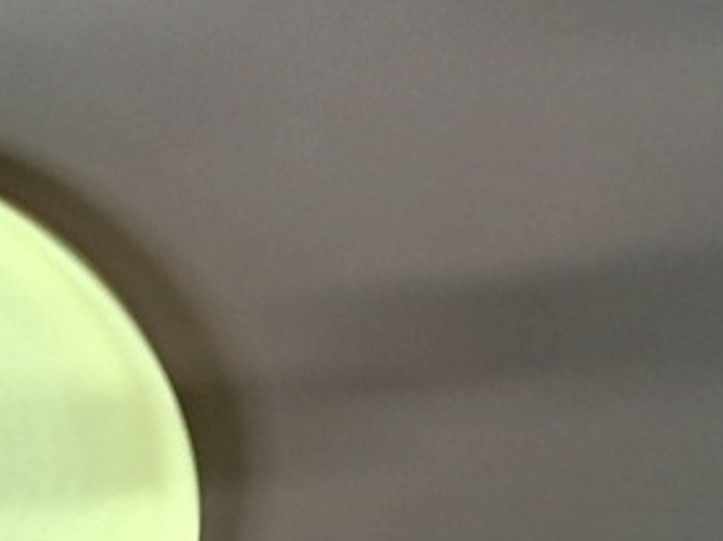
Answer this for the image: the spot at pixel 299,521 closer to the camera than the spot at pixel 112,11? no
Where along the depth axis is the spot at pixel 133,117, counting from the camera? ~23.5 centimeters
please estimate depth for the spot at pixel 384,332 ~25.3 centimeters
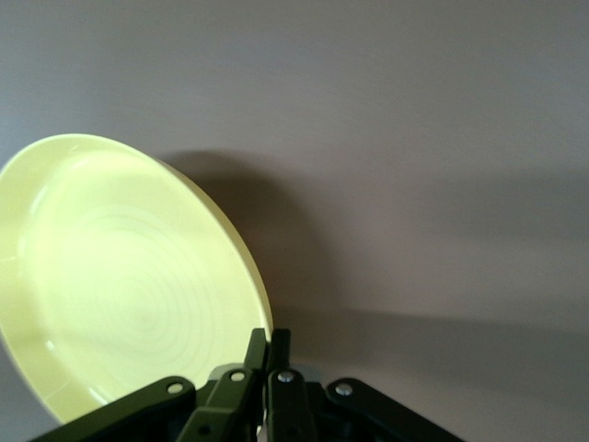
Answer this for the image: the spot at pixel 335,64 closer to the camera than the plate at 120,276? yes
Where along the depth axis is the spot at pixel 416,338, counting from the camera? ~18.1 centimeters
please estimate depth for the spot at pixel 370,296 ~18.4 centimeters
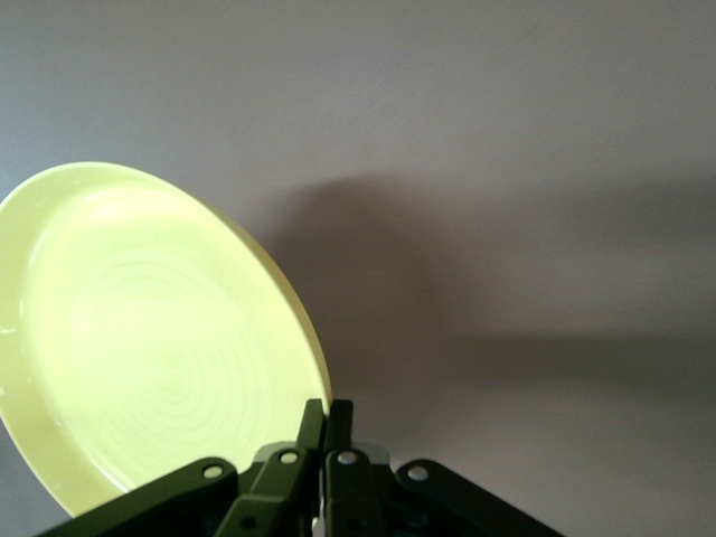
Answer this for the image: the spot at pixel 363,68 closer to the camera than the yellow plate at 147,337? no
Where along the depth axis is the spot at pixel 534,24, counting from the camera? ~20.2 centimeters
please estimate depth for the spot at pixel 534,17 ~20.1 centimeters
